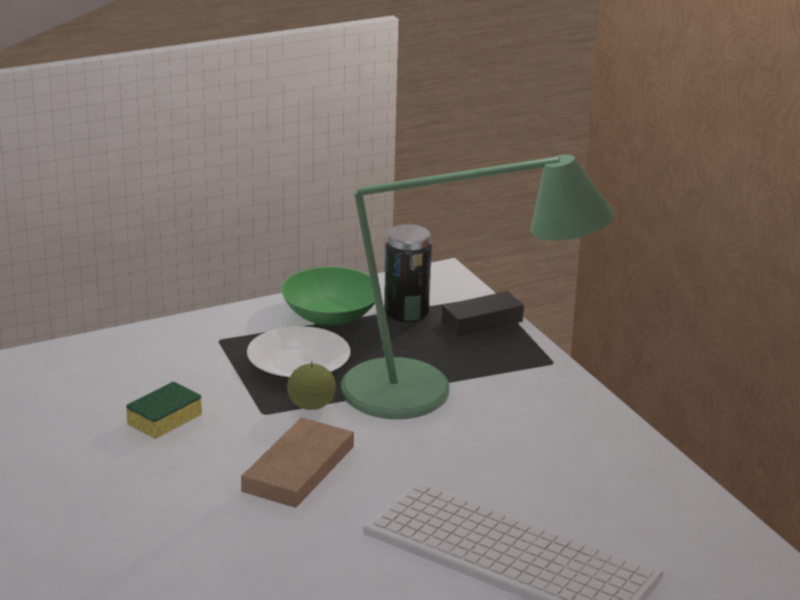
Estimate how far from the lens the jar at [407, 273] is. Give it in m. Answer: 2.70
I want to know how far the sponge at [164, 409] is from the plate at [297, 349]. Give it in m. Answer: 0.29
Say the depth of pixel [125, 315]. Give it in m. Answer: 3.01
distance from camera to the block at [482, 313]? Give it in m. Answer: 2.72
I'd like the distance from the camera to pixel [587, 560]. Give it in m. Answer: 2.18
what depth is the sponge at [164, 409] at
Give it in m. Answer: 2.44
